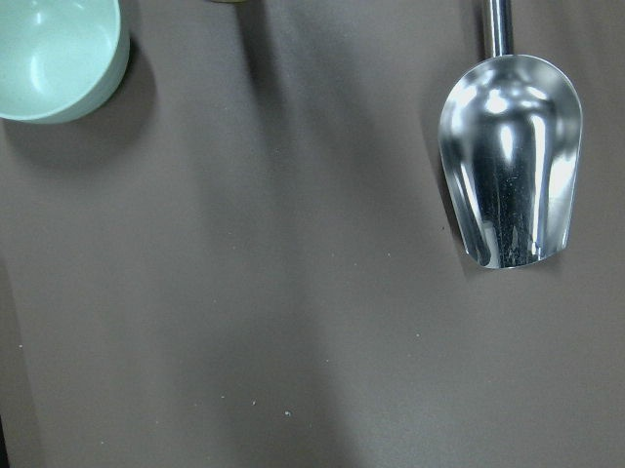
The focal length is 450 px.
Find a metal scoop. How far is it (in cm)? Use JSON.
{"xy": [510, 161], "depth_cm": 31.2}
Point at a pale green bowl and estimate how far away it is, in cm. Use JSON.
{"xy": [49, 50], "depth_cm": 37.4}
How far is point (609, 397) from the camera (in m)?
0.32
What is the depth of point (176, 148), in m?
0.37
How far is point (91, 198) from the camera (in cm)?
36.8
